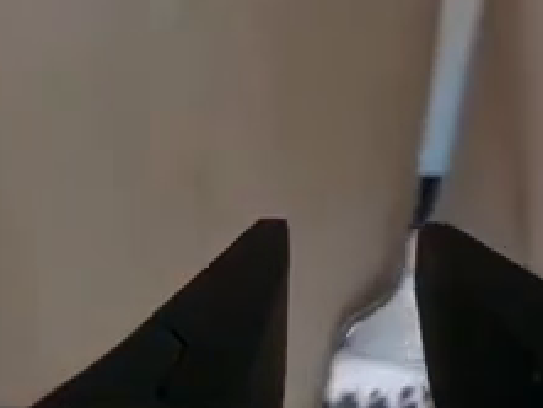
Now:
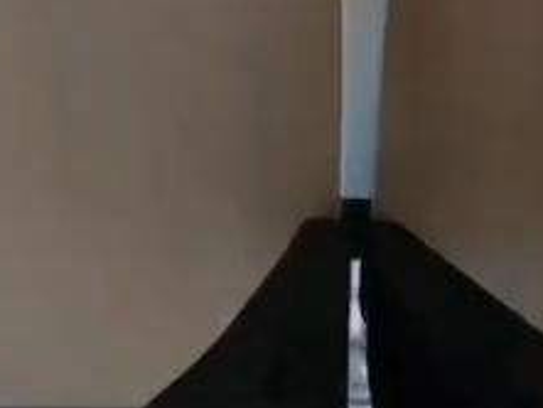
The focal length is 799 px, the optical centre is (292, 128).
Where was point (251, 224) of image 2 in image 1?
[268, 151]
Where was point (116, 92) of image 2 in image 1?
[160, 50]
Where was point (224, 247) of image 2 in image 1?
[247, 171]
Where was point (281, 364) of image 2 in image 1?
on the gripper
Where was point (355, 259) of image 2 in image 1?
on the gripper
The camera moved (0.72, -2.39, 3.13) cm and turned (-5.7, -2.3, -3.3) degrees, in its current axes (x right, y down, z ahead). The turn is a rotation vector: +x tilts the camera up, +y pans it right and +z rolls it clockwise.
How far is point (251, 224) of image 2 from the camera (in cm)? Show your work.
Match in image 1: (268, 151)
Lens distortion: small
Without the rotation = (268, 151) rotated by (5.7, 2.3, 3.3) degrees = (301, 71)
Disparity in y = 71 - 224 = -153 px
Pixels from centre = 71 - 128 = -57 px
Depth = (focal length · move down - pixels from centre · move ahead) / disparity = (799 · (-2.39) - (-57) · 3.13) / (-153) = (-1909.61 - (-178.41)) / (-153) = -1731.2 / (-153) = 11.3 cm
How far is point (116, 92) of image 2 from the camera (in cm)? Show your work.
Match in image 1: (160, 50)
Lens distortion: small
Without the rotation = (160, 50) rotated by (5.7, 2.3, 3.3) degrees = (198, -37)
Disparity in y = -37 - 92 = -129 px
Pixels from centre = -37 - 128 = -165 px
Depth = (focal length · move down - pixels from centre · move ahead) / disparity = (799 · (-2.39) - (-165) · 3.13) / (-129) = (-1909.61 - (-516.45)) / (-129) = -1393.16 / (-129) = 10.8 cm
